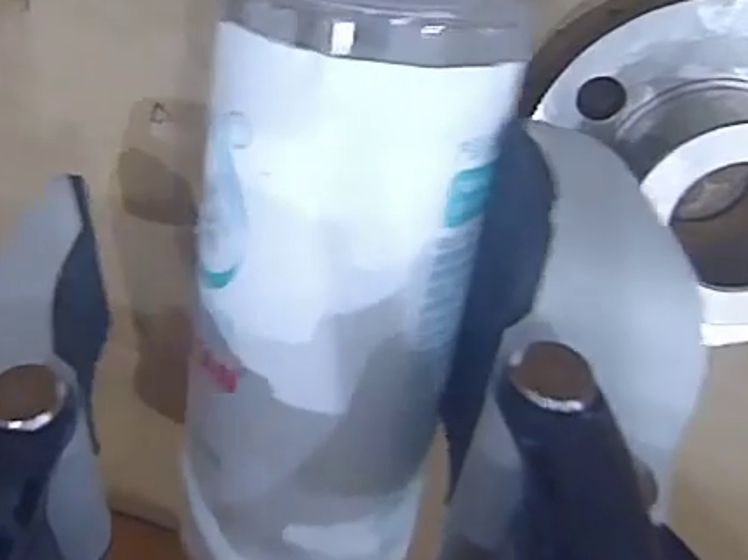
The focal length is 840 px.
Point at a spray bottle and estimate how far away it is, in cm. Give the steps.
Position in the image: (373, 44)
Edge pixels: (215, 40), (522, 67)
Size in the image = sqrt((522 - 215)^2 + (67 - 40)^2) = 308 px
Real size: about 3.7 cm
Depth = focal length * real size / size in the image = 840 * 3.7 / 308 = 10.1 cm
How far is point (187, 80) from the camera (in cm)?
13.2
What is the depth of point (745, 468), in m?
0.142
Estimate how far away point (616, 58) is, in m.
0.116
